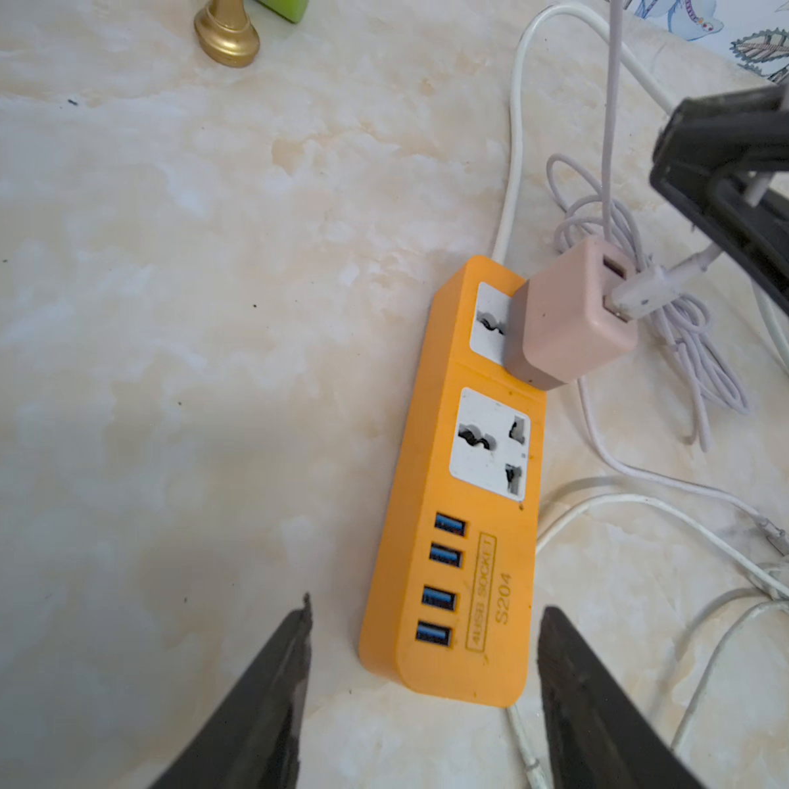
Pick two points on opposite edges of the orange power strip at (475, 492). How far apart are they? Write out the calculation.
Actual size ≈ 15.1 cm
Edge pixels: (435, 695), (519, 277)
Size in the image = √((519 - 435)² + (695 - 277)²) = 426 px
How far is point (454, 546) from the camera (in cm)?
14.5
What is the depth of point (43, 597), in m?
0.127
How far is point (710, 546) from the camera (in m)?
0.242
